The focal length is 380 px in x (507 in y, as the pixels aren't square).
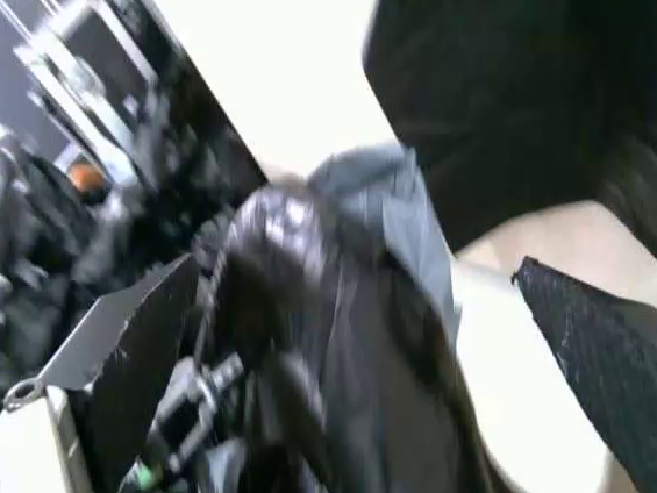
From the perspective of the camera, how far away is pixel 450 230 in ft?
1.665

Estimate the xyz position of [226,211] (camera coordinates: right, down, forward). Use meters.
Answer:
(-0.227, -0.058, 0.832)

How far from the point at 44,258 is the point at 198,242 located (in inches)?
16.84

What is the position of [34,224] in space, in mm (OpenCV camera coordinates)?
(-728, -40, 903)

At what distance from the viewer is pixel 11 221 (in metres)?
0.906

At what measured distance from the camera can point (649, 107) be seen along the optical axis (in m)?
0.286

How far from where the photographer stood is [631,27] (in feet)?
0.864

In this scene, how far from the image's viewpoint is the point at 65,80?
38.38 inches

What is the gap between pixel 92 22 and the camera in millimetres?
996

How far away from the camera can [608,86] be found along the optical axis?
0.300 m

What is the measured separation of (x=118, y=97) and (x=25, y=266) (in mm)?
415

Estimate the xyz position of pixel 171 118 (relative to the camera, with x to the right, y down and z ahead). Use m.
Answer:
(-0.361, -0.221, 0.859)

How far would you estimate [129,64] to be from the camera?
3.475 ft

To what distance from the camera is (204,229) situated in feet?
2.771
